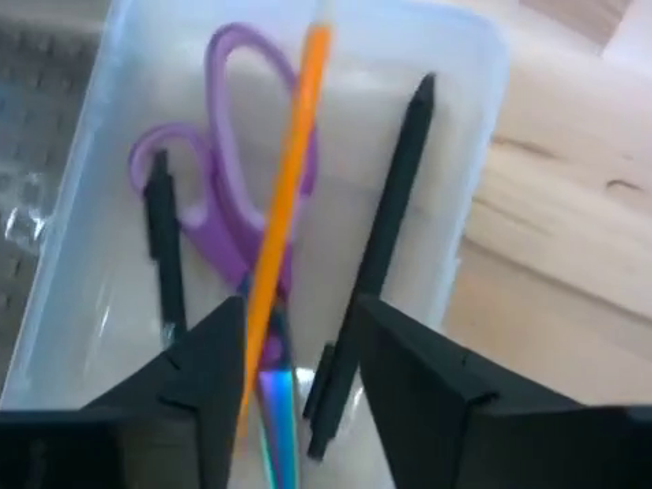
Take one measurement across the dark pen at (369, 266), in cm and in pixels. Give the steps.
Physical size ≈ 14.9 cm
Edge pixels: (309, 455), (432, 74)
Size in the image = sqrt((432 - 309)^2 + (455 - 74)^2) = 400 px
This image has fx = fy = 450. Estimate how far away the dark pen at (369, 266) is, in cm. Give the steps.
Distance = focal length * physical size / size in the image = 450 * 14.9 / 400 = 16.8 cm
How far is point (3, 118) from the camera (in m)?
0.216
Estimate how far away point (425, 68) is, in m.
0.170
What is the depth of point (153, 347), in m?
0.187
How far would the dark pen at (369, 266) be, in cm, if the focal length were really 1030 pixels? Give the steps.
Distance = focal length * physical size / size in the image = 1030 * 14.9 / 400 = 38.4 cm
